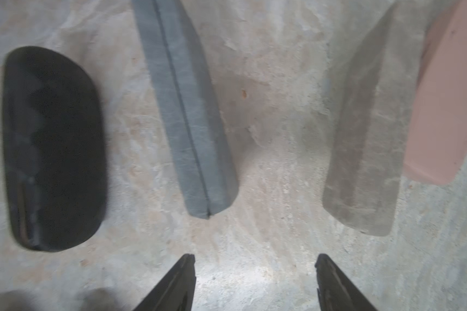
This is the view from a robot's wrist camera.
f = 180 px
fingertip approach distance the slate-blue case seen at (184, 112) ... 6.8 cm
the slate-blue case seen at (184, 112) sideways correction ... left 5.1 cm
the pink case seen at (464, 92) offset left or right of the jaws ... right 19.3 cm
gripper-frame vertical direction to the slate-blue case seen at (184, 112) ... up
